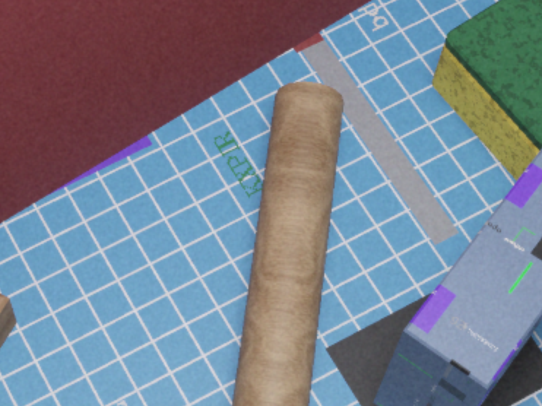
Work out how far the surface at (503, 127) is from the camera's viewpoint. Give it in inches. Roughly is fine. Number only. 20
Given 30 inches, is the box near (500, 291) nearer the camera than that? (yes/no) Yes
Compute the depth of the surface at (238, 28) in camera coordinates. Give it in inches. Roughly is fine. Number only. 20
How much farther away does the surface at (15, 243) sit than the surface at (421, 355)? Give it in inches. Roughly is fine. Number only. 3
How far into the scene is the surface at (504, 146), counting from the camera? Give it in inches. Roughly is fine. Number only. 20
How far off is the surface at (98, 215) from whoever took this picture? Give it in inches. Roughly is fine. Number only. 20
